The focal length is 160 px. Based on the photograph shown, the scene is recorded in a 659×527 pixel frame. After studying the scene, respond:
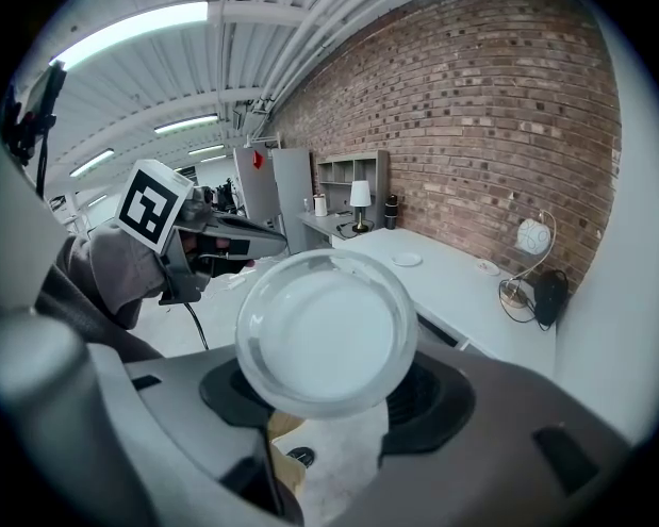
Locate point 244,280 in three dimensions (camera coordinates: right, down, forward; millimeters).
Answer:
(-1131, 229, 1990)

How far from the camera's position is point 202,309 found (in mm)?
1620

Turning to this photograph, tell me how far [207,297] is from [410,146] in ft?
8.626

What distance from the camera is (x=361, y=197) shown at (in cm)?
106.4

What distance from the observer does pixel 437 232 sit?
3.099 feet

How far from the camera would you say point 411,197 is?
1017mm

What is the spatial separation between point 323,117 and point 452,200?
1644 millimetres

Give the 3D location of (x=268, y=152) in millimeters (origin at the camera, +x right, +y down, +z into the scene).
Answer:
(-711, -1281, 1579)

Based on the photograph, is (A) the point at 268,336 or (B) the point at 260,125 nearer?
(A) the point at 268,336

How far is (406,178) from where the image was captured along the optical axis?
990 millimetres

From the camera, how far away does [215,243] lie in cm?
15.4

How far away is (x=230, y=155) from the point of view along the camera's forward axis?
445.2cm

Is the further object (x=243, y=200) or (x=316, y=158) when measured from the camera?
(x=316, y=158)

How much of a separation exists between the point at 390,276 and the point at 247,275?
92.44 inches

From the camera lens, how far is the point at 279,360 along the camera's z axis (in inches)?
2.26

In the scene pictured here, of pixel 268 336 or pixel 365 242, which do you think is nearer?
pixel 268 336

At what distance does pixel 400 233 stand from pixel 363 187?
1.390 feet

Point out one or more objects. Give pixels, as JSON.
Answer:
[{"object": "clear plastic cup", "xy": [326, 333]}]
